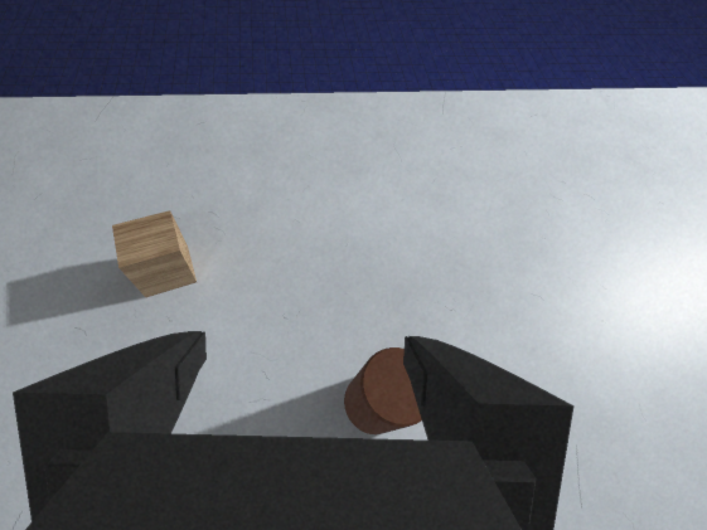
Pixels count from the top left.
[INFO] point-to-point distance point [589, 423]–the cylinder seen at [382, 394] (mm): 195
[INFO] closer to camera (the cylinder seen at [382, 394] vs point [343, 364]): cylinder seen at [382, 394]
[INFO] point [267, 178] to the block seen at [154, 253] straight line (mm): 151
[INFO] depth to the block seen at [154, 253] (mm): 264
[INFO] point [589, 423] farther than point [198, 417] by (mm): 44
